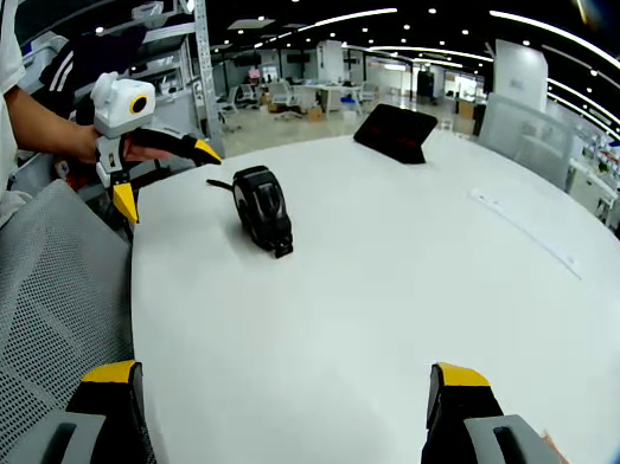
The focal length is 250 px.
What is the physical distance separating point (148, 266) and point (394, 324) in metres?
0.289

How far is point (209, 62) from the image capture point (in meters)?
0.763

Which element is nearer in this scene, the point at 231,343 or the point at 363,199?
the point at 231,343

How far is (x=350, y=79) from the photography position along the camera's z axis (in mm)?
4878

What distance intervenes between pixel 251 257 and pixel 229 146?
3.232 metres

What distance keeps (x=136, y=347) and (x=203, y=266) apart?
0.400ft

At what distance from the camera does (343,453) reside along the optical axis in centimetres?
11.8

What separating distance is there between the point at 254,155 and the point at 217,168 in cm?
9.9

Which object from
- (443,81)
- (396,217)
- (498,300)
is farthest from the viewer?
(443,81)

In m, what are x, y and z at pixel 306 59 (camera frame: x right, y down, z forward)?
(0.014, -4.064, 4.912)

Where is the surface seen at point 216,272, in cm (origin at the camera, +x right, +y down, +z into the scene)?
(-10.3, 4.5, 26.1)

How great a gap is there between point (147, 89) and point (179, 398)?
0.327 m

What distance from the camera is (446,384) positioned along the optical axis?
2.67 inches

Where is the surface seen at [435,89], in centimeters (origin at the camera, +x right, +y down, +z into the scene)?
(296.3, -328.2, 459.0)

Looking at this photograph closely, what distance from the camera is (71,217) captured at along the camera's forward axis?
0.203m

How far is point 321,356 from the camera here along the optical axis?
0.601ft

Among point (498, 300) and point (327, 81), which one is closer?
point (498, 300)

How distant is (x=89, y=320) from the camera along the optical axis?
16.5 centimetres

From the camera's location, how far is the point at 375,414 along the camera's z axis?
141 millimetres

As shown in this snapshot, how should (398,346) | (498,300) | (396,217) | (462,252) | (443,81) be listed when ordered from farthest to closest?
(443,81) → (396,217) → (462,252) → (498,300) → (398,346)

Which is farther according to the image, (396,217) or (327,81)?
(327,81)

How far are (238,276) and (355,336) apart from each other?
13.5 centimetres

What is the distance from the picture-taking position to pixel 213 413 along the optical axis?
0.454ft
